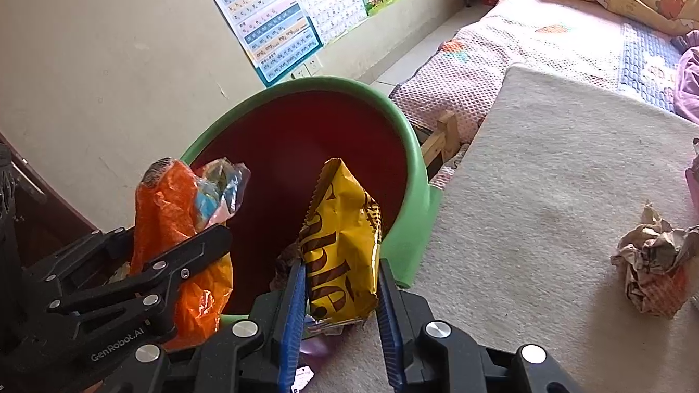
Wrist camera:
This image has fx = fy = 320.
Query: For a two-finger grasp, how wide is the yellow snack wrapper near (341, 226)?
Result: 3.0 cm
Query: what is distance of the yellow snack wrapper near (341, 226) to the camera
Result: 11.5 cm
